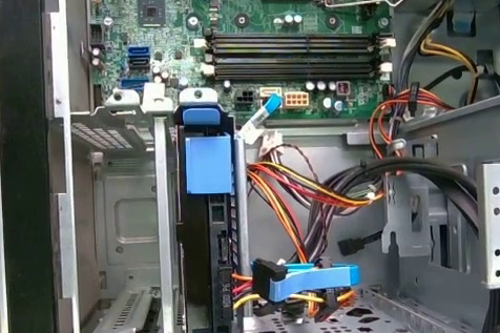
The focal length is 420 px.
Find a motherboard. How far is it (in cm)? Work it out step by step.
Location: (229, 17)
Opposite edges: (90, 31), (388, 31)
Apparent size = 388 - 90 = 298 px
Real size ≈ 23.9 cm
Depth = focal length * real size / apparent size = 420 * 23.9 / 298 = 33.7 cm
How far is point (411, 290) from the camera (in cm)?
33.2
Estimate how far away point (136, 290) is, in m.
0.325
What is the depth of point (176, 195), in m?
0.195
